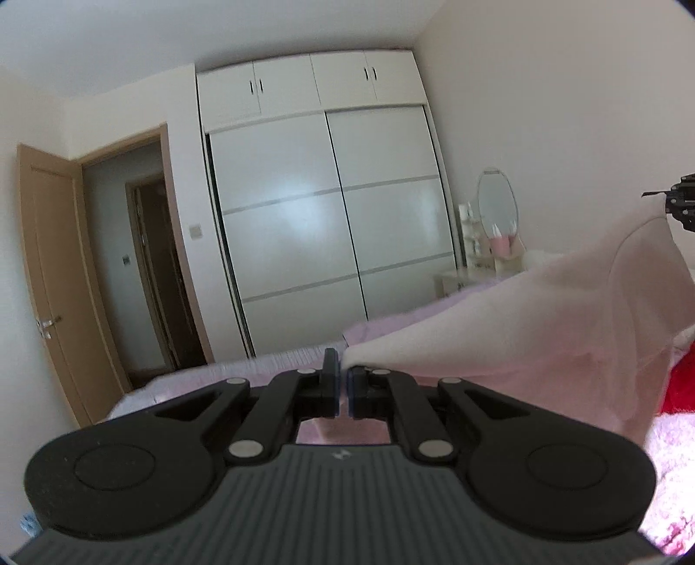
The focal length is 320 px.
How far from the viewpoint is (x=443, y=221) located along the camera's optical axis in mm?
2352

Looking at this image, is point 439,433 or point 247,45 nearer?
point 439,433

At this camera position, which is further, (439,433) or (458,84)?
(458,84)

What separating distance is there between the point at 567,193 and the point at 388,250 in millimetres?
1301

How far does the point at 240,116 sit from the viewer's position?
199.2 centimetres

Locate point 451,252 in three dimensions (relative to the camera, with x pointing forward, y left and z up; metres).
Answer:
(2.384, -0.844, 0.242)

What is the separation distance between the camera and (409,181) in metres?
2.28

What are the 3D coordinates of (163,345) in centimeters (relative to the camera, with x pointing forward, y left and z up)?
(263.1, 166.4, -56.7)

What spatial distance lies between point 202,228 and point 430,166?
1.74 m

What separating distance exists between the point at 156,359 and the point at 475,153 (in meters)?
3.17

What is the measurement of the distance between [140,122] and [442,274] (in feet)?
8.42

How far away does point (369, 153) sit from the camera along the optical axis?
2204mm

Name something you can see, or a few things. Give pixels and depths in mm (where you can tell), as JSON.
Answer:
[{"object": "pale pink garment", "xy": [521, 330]}, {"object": "lilac sheet", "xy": [269, 365], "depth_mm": 1111}, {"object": "white wardrobe", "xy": [330, 217], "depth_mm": 2213}]

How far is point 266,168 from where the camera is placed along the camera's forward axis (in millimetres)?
2092

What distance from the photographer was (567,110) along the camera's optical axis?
3.859 ft

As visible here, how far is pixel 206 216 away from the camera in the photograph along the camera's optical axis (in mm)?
2052

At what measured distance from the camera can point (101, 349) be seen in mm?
1865

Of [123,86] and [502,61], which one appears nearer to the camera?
[502,61]
